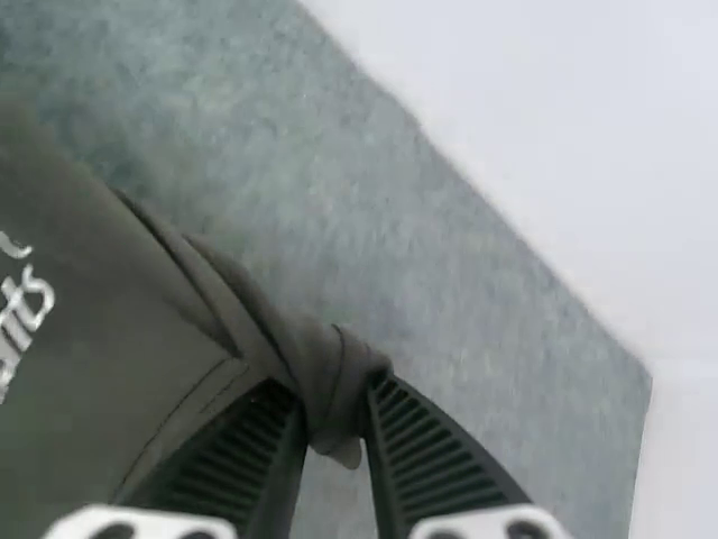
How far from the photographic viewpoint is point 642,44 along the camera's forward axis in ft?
1.04

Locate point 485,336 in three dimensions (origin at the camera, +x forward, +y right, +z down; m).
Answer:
(0.420, 0.096, 0.055)

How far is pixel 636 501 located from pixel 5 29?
58.9 cm

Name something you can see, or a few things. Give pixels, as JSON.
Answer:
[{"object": "olive shirt", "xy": [101, 347]}]

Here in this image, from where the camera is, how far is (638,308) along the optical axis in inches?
18.45

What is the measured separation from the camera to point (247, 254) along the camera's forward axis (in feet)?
0.99

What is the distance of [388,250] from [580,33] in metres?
0.19

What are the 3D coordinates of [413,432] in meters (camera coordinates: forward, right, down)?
(0.099, 0.009, 0.032)

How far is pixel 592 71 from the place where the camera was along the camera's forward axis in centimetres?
34.3

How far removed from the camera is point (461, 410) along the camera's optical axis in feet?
1.28

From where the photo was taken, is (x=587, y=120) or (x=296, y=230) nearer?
(x=296, y=230)

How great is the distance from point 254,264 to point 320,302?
5.1cm

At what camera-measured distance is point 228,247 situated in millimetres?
297

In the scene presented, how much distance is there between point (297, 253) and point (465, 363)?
0.17m

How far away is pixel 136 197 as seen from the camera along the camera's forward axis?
0.27 m

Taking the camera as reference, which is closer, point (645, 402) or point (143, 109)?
point (143, 109)

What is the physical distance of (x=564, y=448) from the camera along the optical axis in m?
0.46

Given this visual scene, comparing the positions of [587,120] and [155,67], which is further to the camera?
[587,120]
